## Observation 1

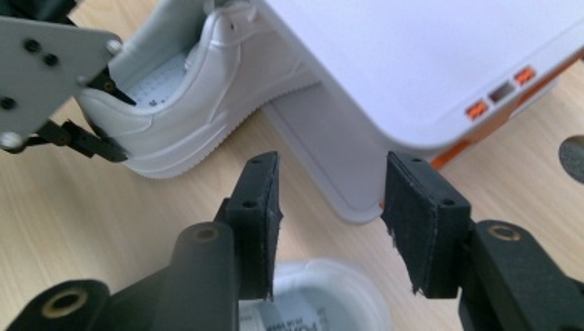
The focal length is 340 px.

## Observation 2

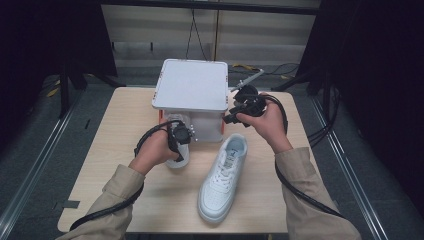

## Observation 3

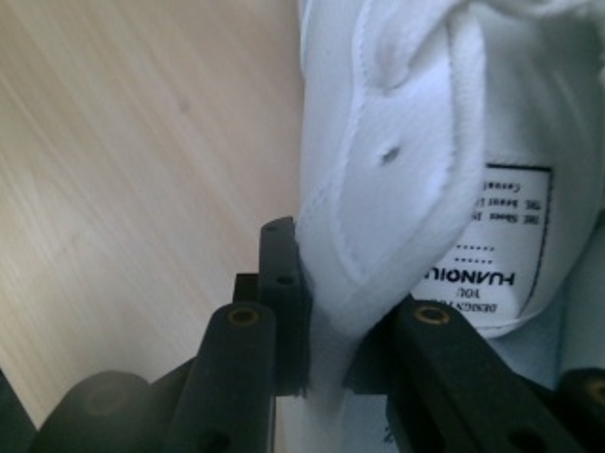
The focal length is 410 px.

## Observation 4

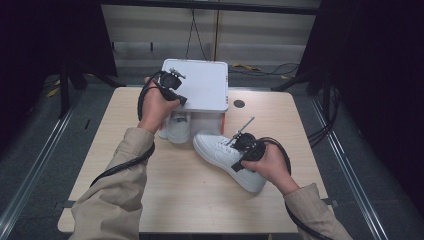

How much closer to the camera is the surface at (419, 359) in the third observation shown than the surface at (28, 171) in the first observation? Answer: 25.3 cm
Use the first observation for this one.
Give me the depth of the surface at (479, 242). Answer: 6.6 cm
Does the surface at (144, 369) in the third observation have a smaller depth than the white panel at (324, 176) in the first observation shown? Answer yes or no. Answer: yes
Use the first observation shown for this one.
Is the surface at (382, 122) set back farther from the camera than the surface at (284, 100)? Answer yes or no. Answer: no
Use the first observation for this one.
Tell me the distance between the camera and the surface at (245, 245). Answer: 7.5 cm
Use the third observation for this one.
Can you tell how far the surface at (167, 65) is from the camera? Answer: 18.9 cm
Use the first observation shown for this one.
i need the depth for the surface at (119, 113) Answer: 22.4 cm
